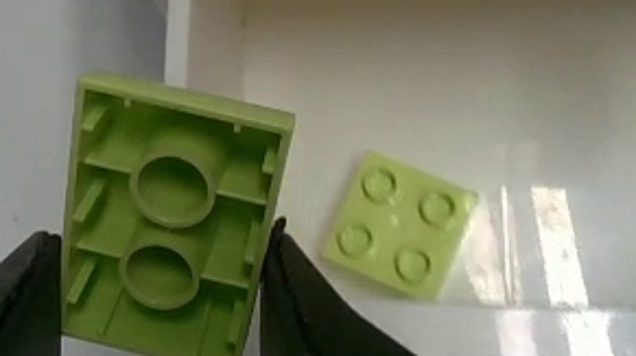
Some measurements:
<question>If you rotated the image a full 360 degrees, which side of the yellow-green brick at (175,208) would the matching brick at (403,228) be on, left or right?</question>
<answer>Right.</answer>
<question>Name the side of the matching brick at (403,228) where the yellow-green brick at (175,208) isn't, right or left.</question>
<answer>Right.</answer>
<question>First claim: the yellow-green brick at (175,208) is closer to the camera than the matching brick at (403,228). Second claim: the matching brick at (403,228) is closer to the camera than the yellow-green brick at (175,208). Which should be accepted, the first claim or the second claim?</question>
<answer>The first claim.</answer>
